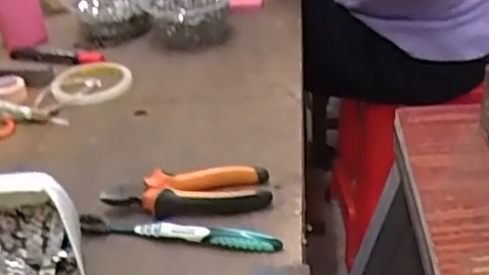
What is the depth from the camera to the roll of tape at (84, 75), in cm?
81.6
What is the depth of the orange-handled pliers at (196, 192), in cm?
60.4
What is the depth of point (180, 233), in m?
0.554
